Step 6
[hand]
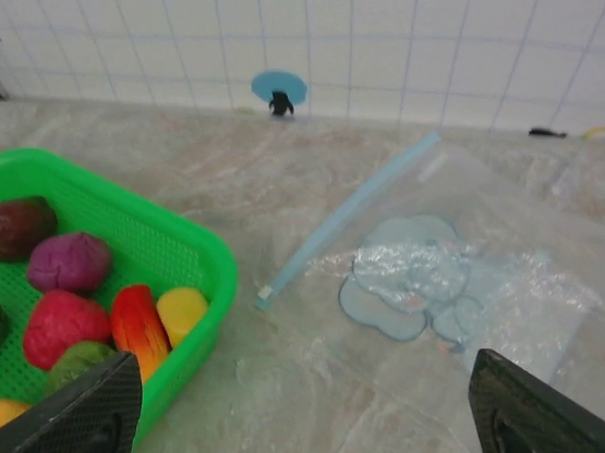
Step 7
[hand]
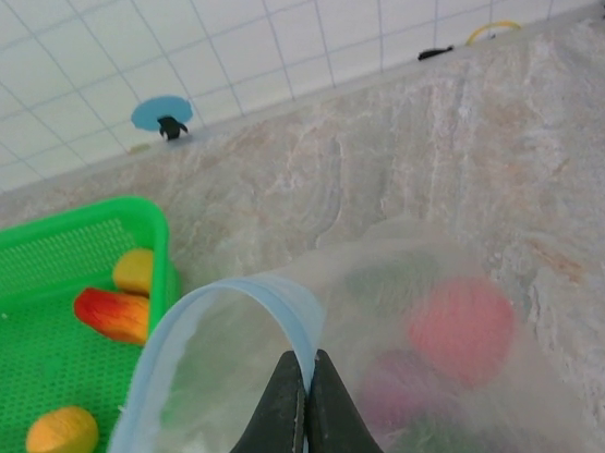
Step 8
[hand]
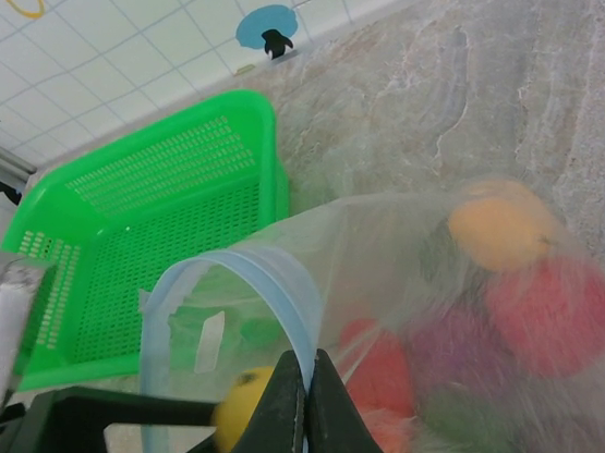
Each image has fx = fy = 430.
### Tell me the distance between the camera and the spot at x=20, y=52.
Approximately 23.7 inches

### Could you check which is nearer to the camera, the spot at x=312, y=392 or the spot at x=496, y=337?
The spot at x=312, y=392

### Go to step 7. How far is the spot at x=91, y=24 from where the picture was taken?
Approximately 19.1 inches

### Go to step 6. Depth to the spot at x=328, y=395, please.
Approximately 14.6 inches

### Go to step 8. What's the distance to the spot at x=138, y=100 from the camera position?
Approximately 27.0 inches

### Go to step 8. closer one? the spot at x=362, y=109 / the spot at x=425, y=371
The spot at x=425, y=371

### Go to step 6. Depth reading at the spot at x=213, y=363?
Approximately 15.6 inches

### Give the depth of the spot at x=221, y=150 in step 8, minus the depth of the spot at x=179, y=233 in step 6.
3.4 inches

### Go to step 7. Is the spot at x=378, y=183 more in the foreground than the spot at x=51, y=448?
No

